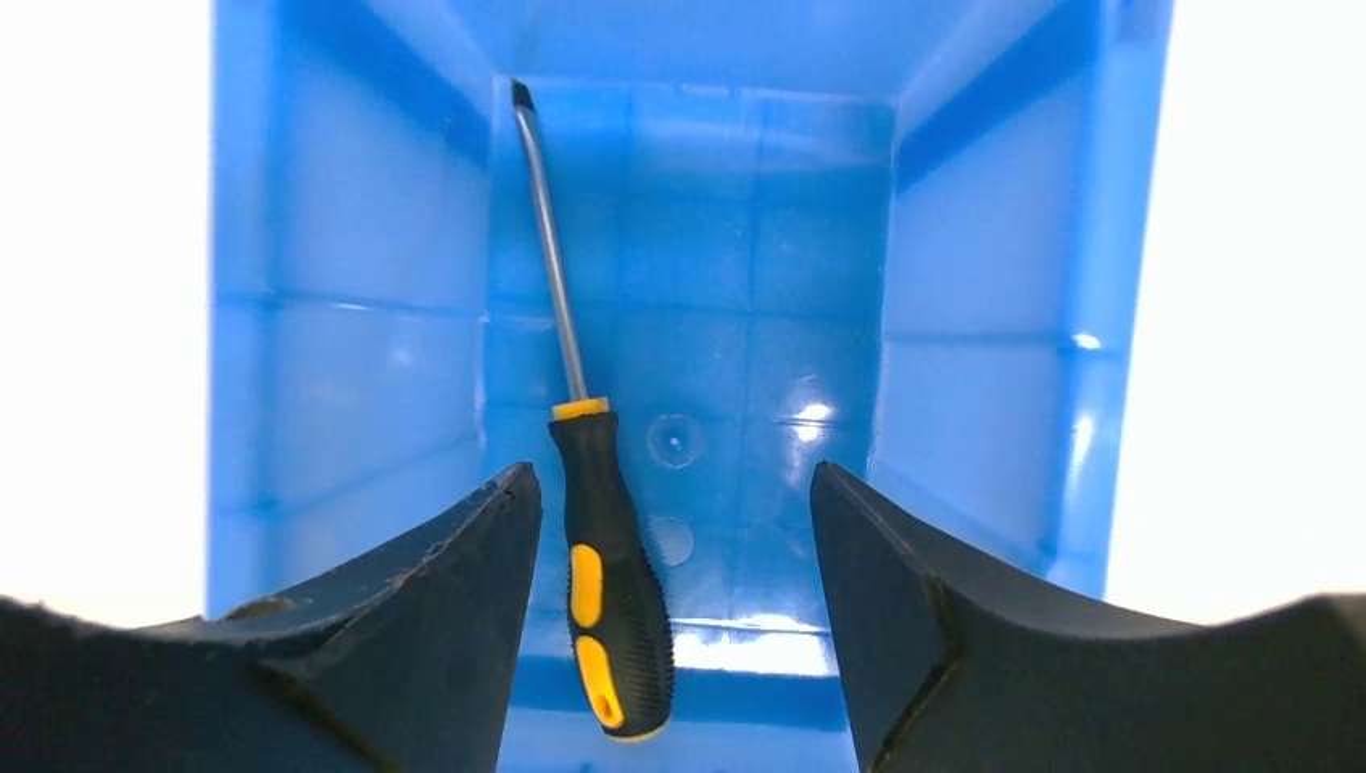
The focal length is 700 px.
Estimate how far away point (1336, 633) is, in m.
0.035
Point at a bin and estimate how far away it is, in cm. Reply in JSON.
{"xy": [851, 169], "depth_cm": 21.4}
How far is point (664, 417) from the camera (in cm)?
22.1
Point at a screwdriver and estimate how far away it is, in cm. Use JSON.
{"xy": [619, 615], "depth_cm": 20.1}
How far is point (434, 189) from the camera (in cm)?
17.6
